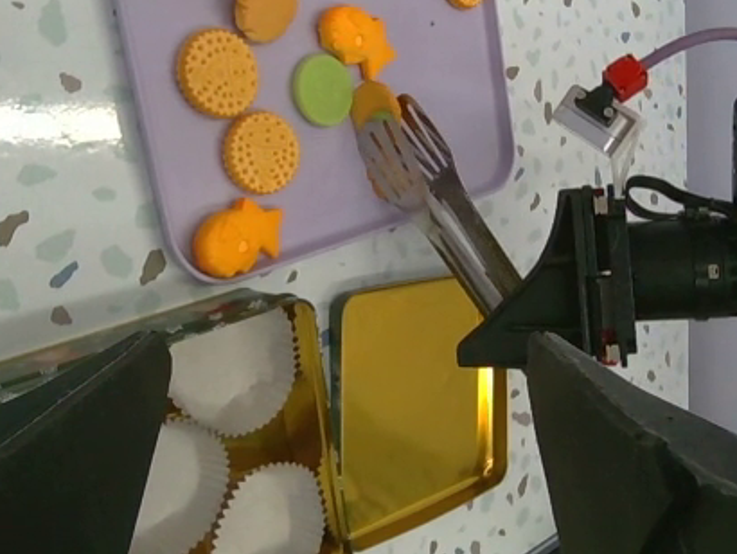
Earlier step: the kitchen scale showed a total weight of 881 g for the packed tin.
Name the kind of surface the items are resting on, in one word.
Tabletop
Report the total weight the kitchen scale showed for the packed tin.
The scale showed 881 g.
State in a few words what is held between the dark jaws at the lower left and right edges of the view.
Nothing visible
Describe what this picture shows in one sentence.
A robot arm with metal tongs reaches toward cookies and fish-shaped pieces on a purple tray, with a gold tin holding white paper liners and a gold lid nearby.
Work out how much farther the lilac tray at (453, 53) lies from the camera than the cookies at (216, 71) does. Roughly is fine. Don't use digits.
fourteen centimetres
